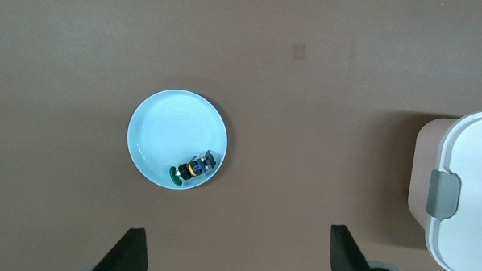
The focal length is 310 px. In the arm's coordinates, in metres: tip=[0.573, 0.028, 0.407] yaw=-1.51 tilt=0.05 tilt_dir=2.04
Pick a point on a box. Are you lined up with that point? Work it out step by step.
Box: at (475, 192)
Where the gripper would land: (265, 123)
Offset right in the image: about 0.289 m
Offset up in the image: about -0.077 m
Image right, in the arm's axes = (cos(yaw), sin(yaw)) = (cos(-1.51), sin(-1.51)) = (0.061, -0.998)
Image up, in the arm's axes = (-sin(yaw), cos(yaw)) = (0.998, 0.061)
Move = offset right * image right + offset up * image up = 0.289 * (0.061, -0.998) + (-0.077) * (0.998, 0.061) = (-0.059, -0.293) m
New position = tip + move = (0.573, 0.028) + (-0.059, -0.293) = (0.514, -0.265) m
Length of the move = sqrt((-0.059)^2 + (-0.293)^2) = 0.299 m
Lined up (within 0.02 m)? 0.299 >= 0.02, so no
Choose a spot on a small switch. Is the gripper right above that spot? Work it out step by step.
Small switch: at (192, 168)
Where the gripper would land: (265, 123)
Offset right in the image: about -0.131 m
Offset up in the image: about -0.073 m
Image right, in the arm's axes = (cos(yaw), sin(yaw)) = (cos(-1.51), sin(-1.51)) = (0.061, -0.998)
Image up, in the arm's axes = (-sin(yaw), cos(yaw)) = (0.998, 0.061)
Move = offset right * image right + offset up * image up = -0.131 * (0.061, -0.998) + (-0.073) * (0.998, 0.061) = (-0.081, 0.126) m
New position = tip + move = (0.573, 0.028) + (-0.081, 0.126) = (0.492, 0.154) m
Length of the move = sqrt((-0.081)^2 + 0.126^2) = 0.150 m
Lined up (within 0.02 m)? 0.150 >= 0.02, so no
